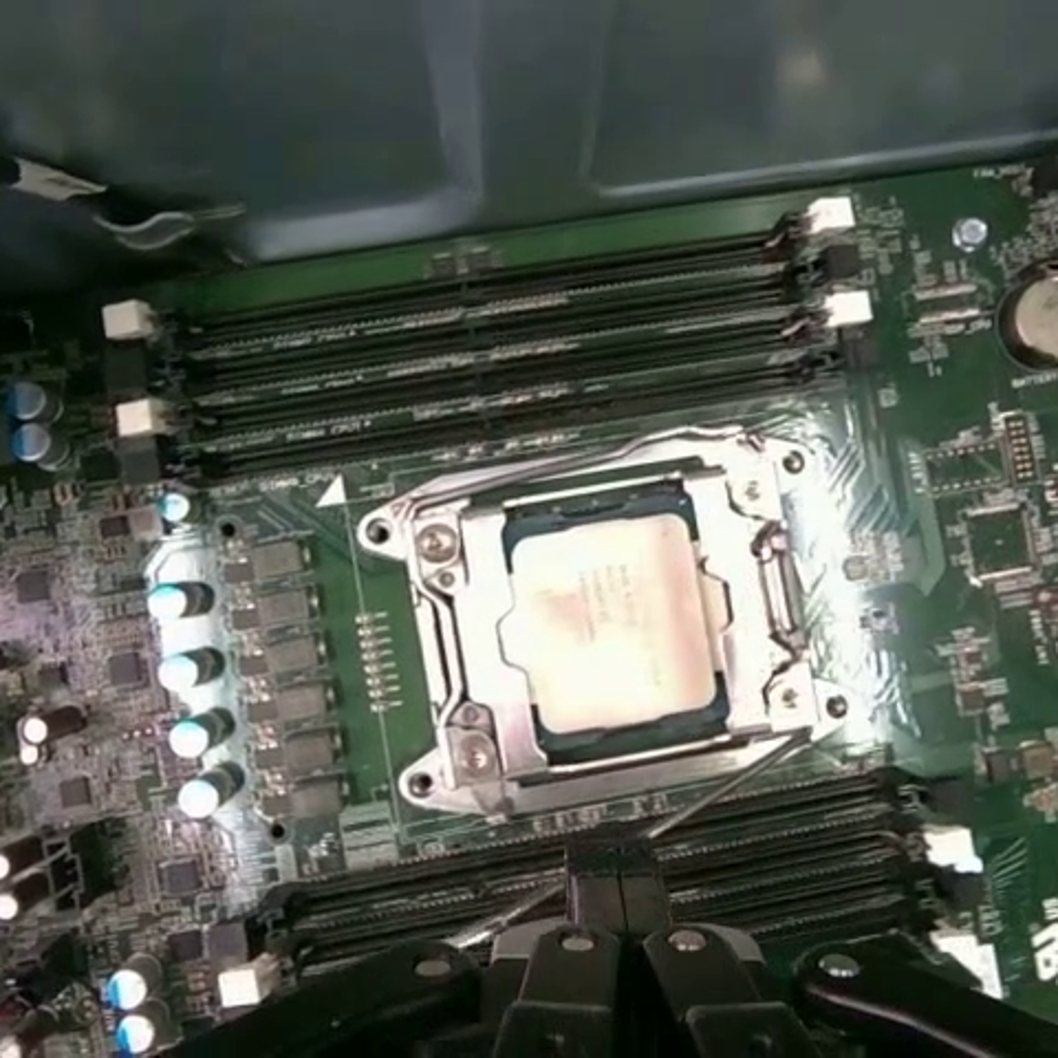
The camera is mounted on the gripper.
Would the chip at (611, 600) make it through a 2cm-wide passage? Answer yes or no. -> No
